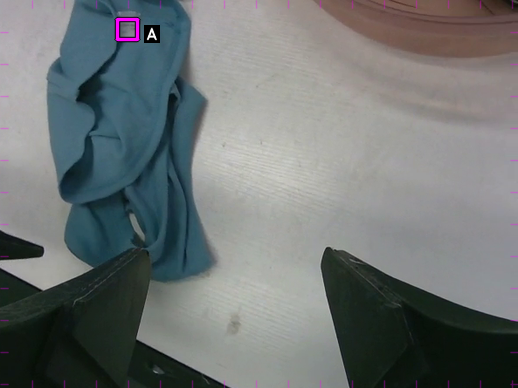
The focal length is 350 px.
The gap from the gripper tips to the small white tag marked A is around 31.9 centimetres.
